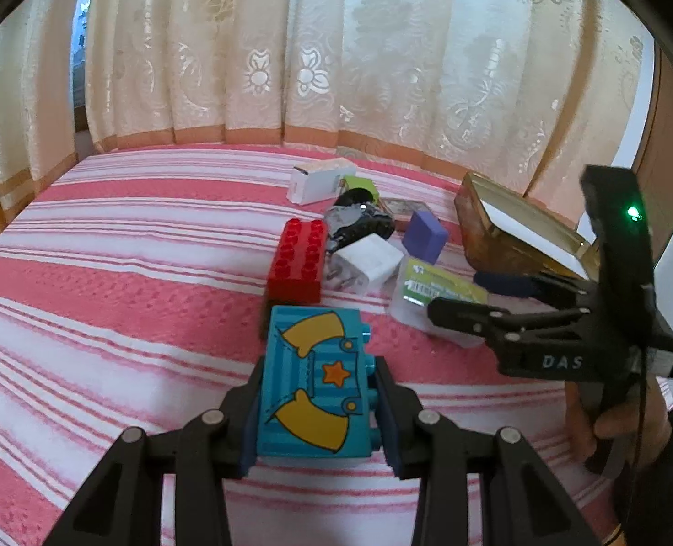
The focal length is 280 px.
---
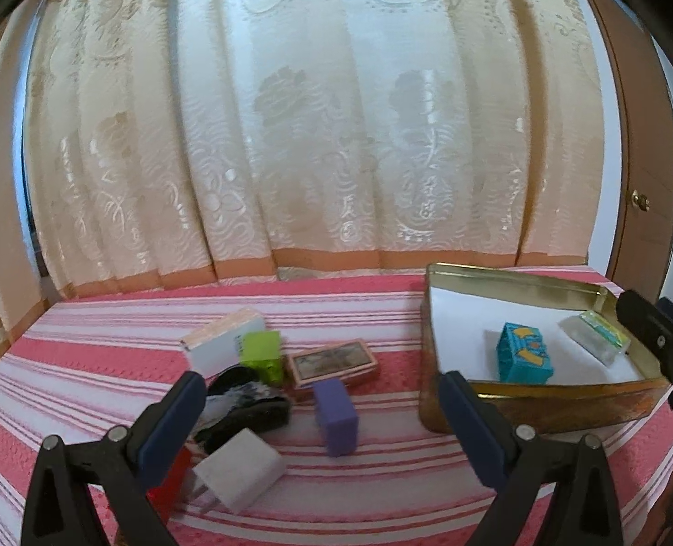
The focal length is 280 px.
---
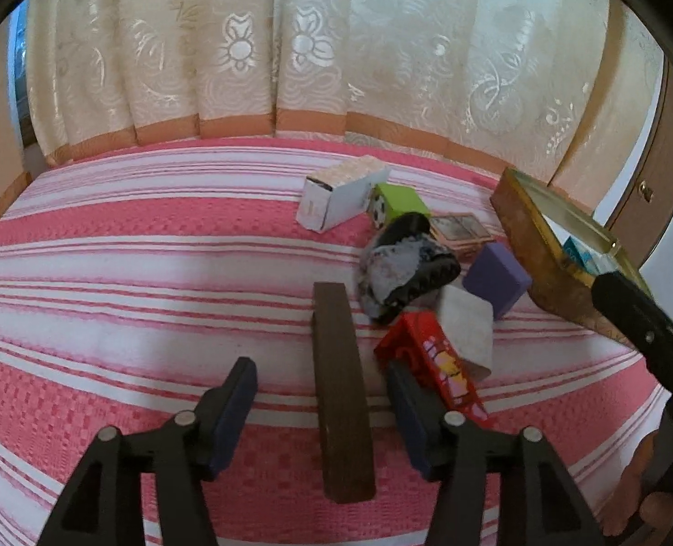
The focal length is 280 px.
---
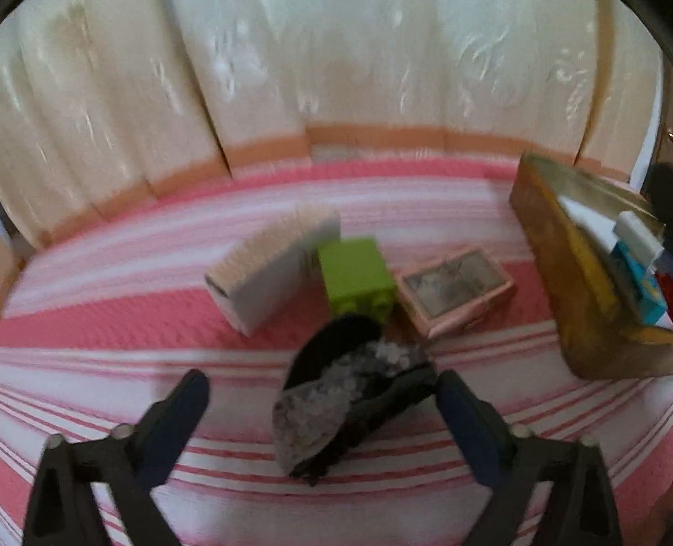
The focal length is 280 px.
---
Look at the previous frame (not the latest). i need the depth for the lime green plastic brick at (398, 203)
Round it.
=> 19 cm
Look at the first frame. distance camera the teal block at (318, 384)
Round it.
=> 9 cm
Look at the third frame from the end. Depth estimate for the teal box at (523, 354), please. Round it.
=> 18 cm
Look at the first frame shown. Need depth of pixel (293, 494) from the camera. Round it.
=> 10 cm
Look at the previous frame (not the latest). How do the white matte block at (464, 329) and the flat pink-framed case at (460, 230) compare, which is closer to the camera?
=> The white matte block
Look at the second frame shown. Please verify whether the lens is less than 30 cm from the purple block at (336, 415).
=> Yes
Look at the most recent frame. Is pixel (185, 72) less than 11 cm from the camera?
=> No
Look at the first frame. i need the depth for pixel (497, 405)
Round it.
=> 15 cm
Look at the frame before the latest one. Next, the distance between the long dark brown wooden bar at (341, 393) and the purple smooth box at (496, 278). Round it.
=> 13 cm
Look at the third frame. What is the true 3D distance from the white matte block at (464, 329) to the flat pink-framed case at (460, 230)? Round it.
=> 11 cm
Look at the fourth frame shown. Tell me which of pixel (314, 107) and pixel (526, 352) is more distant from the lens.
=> Pixel (314, 107)
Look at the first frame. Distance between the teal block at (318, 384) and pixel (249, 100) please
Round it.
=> 43 cm
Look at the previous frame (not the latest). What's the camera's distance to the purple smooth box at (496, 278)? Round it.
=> 16 cm
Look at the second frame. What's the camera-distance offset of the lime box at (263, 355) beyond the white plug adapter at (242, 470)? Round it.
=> 8 cm
